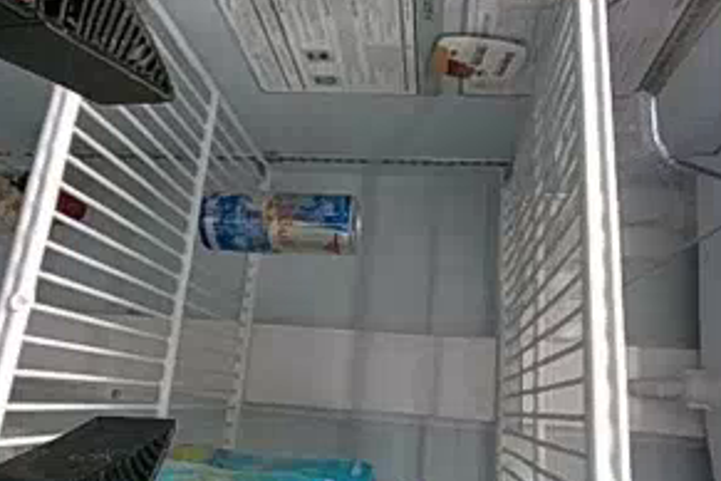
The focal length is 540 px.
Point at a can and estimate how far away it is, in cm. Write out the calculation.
Location: (276, 224)
Edge pixels: (201, 224), (360, 224)
Apparent size = 360 - 201 = 159 px
Physical size ~ 13.4 cm
Distance from the camera = focal length * physical size / apparent size = 540 * 13.4 / 159 = 45.5 cm
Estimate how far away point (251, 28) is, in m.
0.411
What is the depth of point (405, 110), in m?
0.506
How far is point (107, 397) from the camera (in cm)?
59.0
